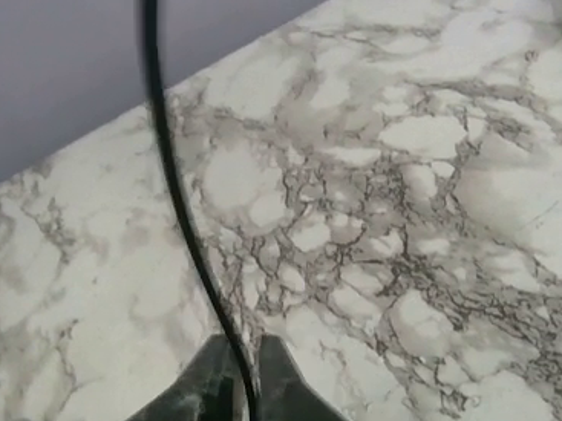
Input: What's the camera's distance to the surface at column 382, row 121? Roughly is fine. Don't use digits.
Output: forty centimetres
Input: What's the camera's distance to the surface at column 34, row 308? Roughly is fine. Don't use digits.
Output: thirty-seven centimetres
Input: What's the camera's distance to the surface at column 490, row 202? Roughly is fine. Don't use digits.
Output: thirty centimetres
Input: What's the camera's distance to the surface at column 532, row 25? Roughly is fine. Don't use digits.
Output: forty-two centimetres
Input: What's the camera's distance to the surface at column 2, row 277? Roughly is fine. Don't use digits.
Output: forty-one centimetres
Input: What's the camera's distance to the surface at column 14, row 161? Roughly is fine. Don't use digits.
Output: fifty-nine centimetres
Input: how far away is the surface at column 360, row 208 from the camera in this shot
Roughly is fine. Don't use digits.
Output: thirty-three centimetres
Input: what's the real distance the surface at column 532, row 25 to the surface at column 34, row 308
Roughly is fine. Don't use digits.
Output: thirty-eight centimetres
